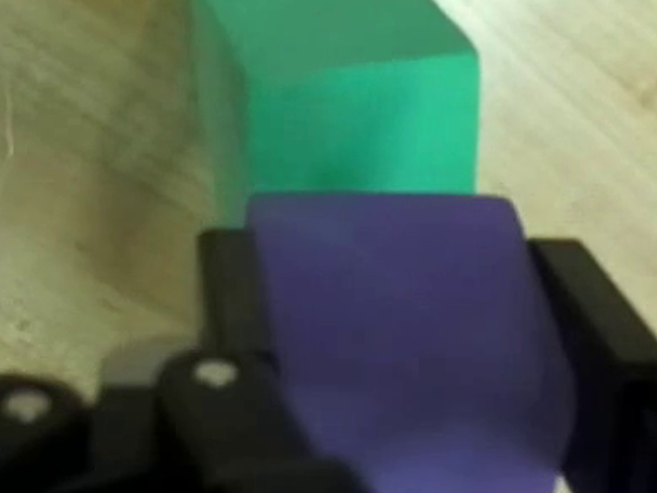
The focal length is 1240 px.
- camera-to-spot at pixel column 161, row 433 distance: 0.12 m
- closer to camera (the spot at pixel column 548, row 384 vs the spot at pixel column 61, row 63): The spot at pixel column 548, row 384
- distance from camera to the spot at pixel column 228, row 416: 0.12 m
- the spot at pixel column 367, row 399 depth from viewpoint: 0.15 m
- the spot at pixel column 29, row 363 range from camera: 0.30 m
- Euclidean the spot at pixel column 61, row 63–the spot at pixel column 161, row 433: 0.16 m
- camera range to the spot at pixel column 591, row 208: 0.31 m
